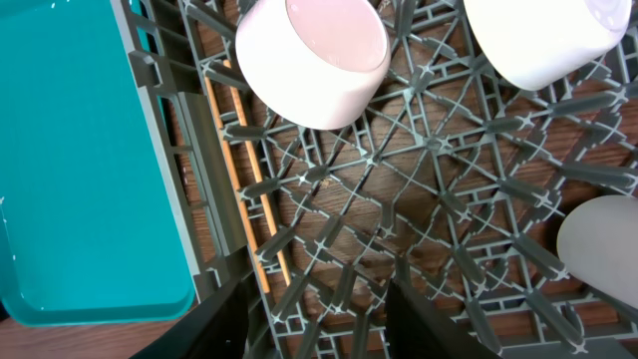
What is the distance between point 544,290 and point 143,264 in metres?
0.438

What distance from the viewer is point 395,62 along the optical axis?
0.302 metres

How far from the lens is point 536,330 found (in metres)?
0.301

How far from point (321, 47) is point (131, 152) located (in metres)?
0.288

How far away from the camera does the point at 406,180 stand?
0.313 meters

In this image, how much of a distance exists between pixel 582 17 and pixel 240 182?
0.299m

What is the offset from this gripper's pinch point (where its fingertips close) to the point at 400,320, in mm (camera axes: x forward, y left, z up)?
(-13, -21, -1)

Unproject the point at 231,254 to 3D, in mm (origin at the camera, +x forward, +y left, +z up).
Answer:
(318, 83, -75)

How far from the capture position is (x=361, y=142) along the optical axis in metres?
0.316

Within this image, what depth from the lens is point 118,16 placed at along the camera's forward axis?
25.6 cm

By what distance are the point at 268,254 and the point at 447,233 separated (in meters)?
0.171

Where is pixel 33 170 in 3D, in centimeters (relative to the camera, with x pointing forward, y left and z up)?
(41.8, 37.0, 1.1)

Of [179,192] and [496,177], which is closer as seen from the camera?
[179,192]

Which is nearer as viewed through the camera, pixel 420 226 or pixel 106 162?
pixel 420 226

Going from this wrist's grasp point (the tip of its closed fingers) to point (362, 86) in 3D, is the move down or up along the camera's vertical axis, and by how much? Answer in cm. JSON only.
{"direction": "up", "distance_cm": 9.8}

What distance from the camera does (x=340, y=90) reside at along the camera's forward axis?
216mm

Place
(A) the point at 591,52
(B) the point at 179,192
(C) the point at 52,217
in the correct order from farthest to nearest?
(C) the point at 52,217, (B) the point at 179,192, (A) the point at 591,52

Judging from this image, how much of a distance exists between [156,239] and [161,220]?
0.026 m

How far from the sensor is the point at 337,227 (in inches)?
13.05

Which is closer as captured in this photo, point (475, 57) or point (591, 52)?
point (591, 52)

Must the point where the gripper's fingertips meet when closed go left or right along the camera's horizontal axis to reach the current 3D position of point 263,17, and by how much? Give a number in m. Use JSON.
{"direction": "left", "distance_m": 0.035}

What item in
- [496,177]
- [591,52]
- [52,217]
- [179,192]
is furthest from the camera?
[52,217]

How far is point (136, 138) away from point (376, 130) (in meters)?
0.279

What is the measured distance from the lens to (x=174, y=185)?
0.262m

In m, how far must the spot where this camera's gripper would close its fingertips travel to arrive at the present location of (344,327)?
0.275

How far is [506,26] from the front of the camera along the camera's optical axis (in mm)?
202

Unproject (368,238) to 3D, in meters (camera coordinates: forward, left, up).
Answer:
(0.329, -0.053, -0.062)
